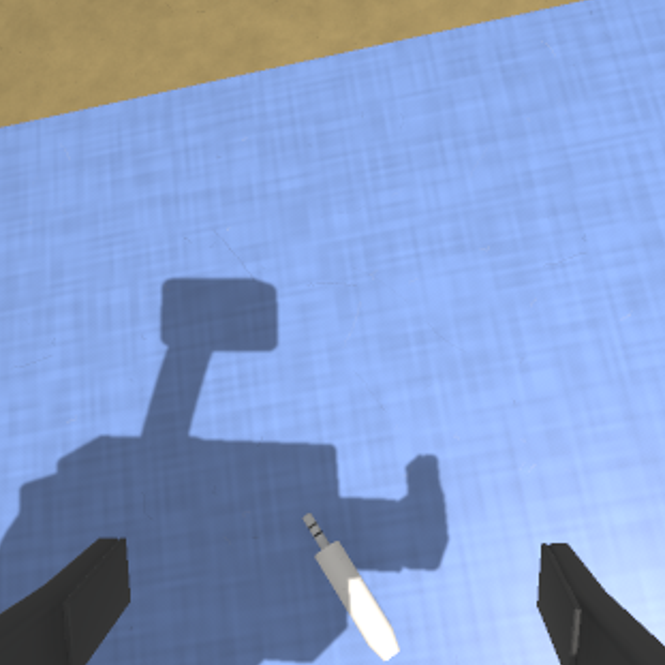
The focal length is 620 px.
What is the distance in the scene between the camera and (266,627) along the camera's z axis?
0.218m

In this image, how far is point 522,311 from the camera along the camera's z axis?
0.235 meters

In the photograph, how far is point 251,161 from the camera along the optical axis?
28.2cm

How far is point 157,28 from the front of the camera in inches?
48.85

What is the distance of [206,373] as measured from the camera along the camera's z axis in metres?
0.255

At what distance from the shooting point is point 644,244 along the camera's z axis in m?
0.234

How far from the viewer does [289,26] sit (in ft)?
3.877

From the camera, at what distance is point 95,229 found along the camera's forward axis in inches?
11.30
